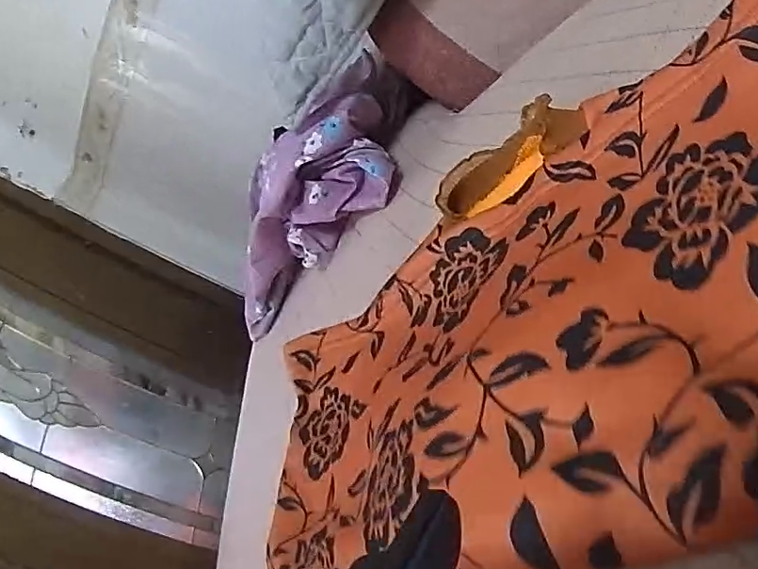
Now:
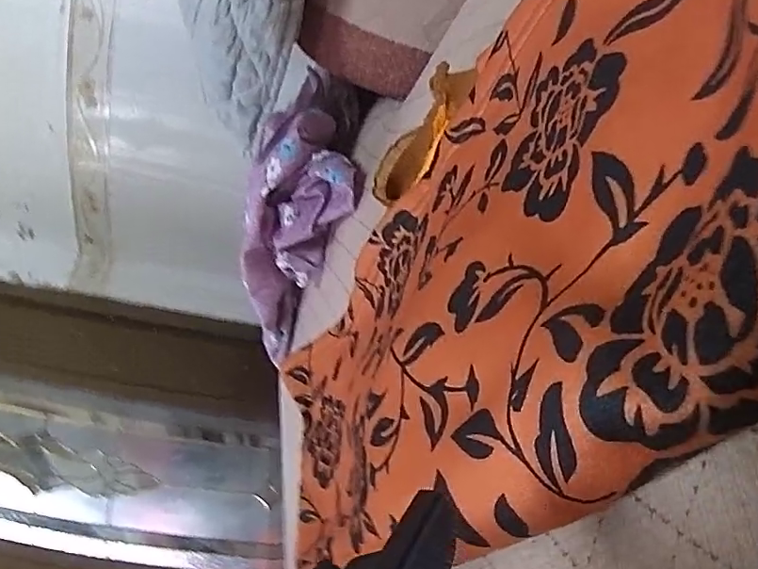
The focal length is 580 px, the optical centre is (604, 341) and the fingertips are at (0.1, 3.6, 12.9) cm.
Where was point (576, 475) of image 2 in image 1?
[709, 526]
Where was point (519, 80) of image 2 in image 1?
[645, 143]
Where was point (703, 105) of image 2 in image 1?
out of view
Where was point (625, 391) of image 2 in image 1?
out of view
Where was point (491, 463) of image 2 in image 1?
[606, 502]
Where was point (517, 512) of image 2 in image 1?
[618, 549]
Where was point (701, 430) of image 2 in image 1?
out of view
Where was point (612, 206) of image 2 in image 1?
out of view
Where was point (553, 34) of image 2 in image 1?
[695, 112]
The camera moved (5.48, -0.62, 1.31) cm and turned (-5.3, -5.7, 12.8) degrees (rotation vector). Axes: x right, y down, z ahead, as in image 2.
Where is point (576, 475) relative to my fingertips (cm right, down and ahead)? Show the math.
Same point in image 1: (709, 526)
Lens distortion: small
Corrected for the turn = (709, 526) rotated by (5.3, 5.7, -12.8) degrees = (799, 439)
Parallax in x = 799 − 576 = 223 px
Pixels from centre = 799 − 604 = 195 px
Depth = (focal length × move right − pixels from centre × move ahead) / parallax = (580 × 5.48 − 195 × 1.31) / 223 = (3178.4 − 255.45) / 223 = 2922.95 / 223 = 13.1 cm
Right of the camera = (x − centre x) × depth / focal length = (576 − 604) × 13.1 / 580 = -0.6 cm
Down from the camera = (y − centre y) × depth / focal length = (475 − 341) × 13.1 / 580 = 3.0 cm
From the fingertips = (right, down, depth) − fingertips = (-0.6, 3.0, 13.1) − (0.1, 3.6, 12.9) = (-0.7, -0.6, 0.2) cm
Between the fingers? yes
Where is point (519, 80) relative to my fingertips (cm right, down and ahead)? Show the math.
Same point in image 1: (645, 143)
Lens distortion: large, but it has little effect on this depth
Corrected for the turn = (645, 143) rotated by (5.3, 5.7, -12.8) degrees = (652, 68)
Parallax in x = 652 − 519 = 133 px
Pixels from centre = 652 − 604 = 48 px
Depth = (focal length × move right − pixels from centre × move ahead) / parallax = (580 × 5.48 − 48 × 1.31) / 133 = (3178.4 − 62.88) / 133 = 3115.52 / 133 = 23.4 cm
Right of the camera ≈ -3.7 cm
Down from the camera ≈ -11.5 cm
From the fingertips = (right, down, depth) − fingertips = (-3.7, -11.5, 23.4) − (0.1, 3.6, 12.9) = (-3.8, -15.1, 10.5) cm
Between the fingers? no
